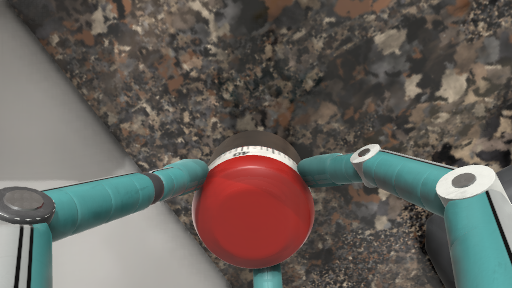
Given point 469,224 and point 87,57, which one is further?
point 87,57

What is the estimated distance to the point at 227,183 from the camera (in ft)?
0.513

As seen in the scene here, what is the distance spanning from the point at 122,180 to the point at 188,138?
148 millimetres

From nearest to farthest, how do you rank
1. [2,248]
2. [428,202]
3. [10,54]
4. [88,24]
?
1. [2,248]
2. [428,202]
3. [10,54]
4. [88,24]

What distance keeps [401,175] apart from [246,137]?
0.331 feet

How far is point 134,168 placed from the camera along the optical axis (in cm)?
26.8

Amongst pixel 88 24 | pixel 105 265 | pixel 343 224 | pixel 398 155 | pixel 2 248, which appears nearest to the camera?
pixel 2 248

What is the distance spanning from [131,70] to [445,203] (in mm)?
225

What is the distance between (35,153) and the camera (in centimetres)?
18.9

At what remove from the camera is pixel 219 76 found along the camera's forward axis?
0.247 metres

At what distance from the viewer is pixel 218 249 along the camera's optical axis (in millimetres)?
167

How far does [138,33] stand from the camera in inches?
9.47

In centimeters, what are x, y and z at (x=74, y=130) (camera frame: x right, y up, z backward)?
(-12.4, 0.9, -22.9)

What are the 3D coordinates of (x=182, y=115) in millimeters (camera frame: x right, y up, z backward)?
(-56, 22, -256)

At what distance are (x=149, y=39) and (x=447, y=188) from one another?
21.7 cm

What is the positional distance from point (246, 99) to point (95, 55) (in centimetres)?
11.5

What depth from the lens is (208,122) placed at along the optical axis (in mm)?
257

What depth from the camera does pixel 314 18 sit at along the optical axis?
23.2 cm

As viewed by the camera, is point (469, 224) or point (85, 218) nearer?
point (469, 224)

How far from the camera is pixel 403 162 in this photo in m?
0.112

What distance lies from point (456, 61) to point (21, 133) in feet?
0.921

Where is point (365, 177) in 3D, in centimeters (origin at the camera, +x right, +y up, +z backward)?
(4.2, -1.3, -13.0)

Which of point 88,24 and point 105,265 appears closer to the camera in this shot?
point 105,265
